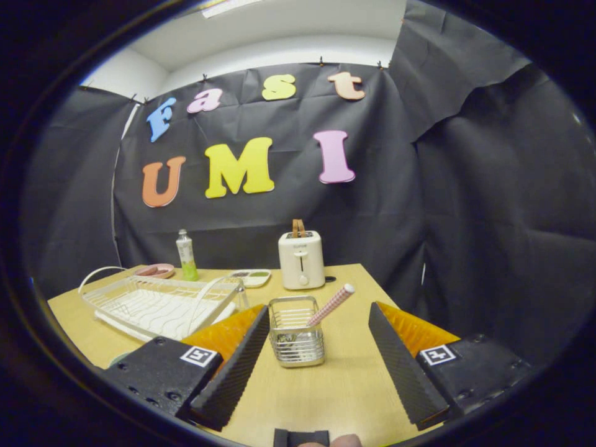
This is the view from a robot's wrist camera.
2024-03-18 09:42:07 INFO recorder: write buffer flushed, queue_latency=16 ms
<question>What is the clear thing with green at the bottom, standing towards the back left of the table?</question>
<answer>It's a clear bottle with some green liquid in it.</answer>
<question>Distance of the pink shallow dish at (154, 270) from the lens? Roughly is fine.</question>
<answer>About 72cm.</answer>
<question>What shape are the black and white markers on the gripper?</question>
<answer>They're square.</answer>
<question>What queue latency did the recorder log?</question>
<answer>The recorder logged a queue latency of 16 ms.</answer>
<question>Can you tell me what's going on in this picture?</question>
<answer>A two-fingered gripper is held over a wooden table with a wire basket, a dish rack and some kitchen items, in front of black sheeting with colourful letters on it.</answer>
